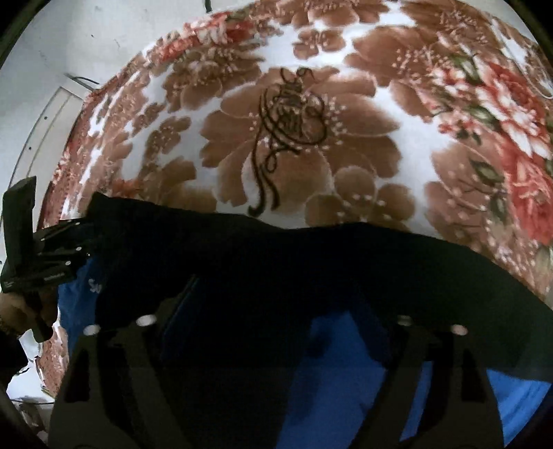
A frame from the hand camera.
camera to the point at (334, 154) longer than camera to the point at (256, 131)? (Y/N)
N
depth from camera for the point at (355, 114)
183 mm
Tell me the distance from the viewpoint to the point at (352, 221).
157 mm
